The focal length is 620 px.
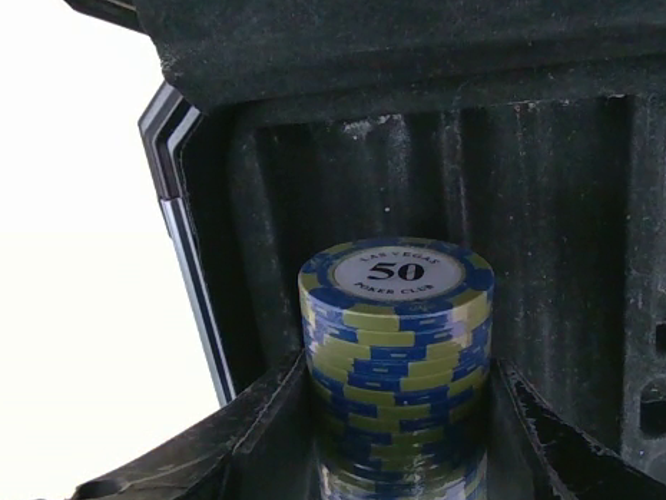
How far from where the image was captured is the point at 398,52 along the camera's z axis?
0.10 m

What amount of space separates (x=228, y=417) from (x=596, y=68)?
0.306 feet

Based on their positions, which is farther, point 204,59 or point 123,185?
point 123,185

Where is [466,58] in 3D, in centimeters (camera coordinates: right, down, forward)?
(2.4, -3.4, 10.7)

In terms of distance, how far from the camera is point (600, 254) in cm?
15.5

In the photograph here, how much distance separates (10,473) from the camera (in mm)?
256

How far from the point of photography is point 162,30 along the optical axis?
4.41 inches

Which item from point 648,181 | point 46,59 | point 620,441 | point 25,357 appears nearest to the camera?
point 648,181

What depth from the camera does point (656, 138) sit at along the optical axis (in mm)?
134

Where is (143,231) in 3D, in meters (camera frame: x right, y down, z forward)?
(-0.057, -0.005, 0.201)

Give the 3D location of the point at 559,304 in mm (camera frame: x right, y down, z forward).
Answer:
(62, 15, 163)

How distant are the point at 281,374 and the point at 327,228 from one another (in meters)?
0.05

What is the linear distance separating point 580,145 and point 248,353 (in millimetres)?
97

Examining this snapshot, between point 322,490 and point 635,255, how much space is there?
0.307ft

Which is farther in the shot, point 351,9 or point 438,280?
point 438,280

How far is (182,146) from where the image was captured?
13.2cm

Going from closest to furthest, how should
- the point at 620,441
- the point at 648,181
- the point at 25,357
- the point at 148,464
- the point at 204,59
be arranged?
the point at 148,464
the point at 204,59
the point at 648,181
the point at 620,441
the point at 25,357

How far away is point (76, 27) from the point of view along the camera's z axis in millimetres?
181

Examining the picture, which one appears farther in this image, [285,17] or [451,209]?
[451,209]

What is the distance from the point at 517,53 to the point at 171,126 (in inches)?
2.72

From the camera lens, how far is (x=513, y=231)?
0.16 meters

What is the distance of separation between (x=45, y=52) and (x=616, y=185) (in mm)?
159

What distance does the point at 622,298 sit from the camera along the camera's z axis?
0.15 m
